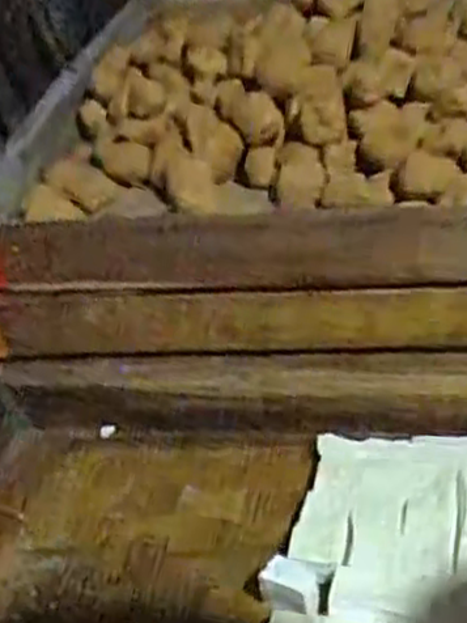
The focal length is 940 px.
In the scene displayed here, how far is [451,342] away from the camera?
71.0cm

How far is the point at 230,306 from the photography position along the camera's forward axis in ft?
2.420

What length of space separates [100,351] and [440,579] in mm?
346

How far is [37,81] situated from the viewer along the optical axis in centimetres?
153.7

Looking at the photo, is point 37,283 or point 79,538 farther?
point 37,283

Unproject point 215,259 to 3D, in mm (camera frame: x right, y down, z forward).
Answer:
(-13, -38, 715)

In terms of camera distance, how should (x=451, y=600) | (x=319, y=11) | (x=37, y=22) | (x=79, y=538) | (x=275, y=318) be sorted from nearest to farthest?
(x=451, y=600) → (x=79, y=538) → (x=275, y=318) → (x=319, y=11) → (x=37, y=22)

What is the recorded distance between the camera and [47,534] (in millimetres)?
667

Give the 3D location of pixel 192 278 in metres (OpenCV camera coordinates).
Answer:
(-0.030, -0.024, 0.718)

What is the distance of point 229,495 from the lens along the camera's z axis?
68.2cm

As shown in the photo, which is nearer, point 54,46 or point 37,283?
point 37,283

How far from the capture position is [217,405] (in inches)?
28.66

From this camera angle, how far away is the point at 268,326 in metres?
0.737

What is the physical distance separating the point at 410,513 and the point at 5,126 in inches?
48.71

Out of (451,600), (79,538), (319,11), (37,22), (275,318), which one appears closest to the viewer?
(451,600)

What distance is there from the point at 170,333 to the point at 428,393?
0.209m

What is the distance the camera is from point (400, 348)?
2.350ft

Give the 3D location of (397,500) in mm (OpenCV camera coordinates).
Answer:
(111, 128, 625)

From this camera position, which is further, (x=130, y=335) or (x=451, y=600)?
(x=130, y=335)

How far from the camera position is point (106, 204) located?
34.77 inches

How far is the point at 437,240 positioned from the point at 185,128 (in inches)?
12.52

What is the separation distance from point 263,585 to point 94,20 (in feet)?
3.274
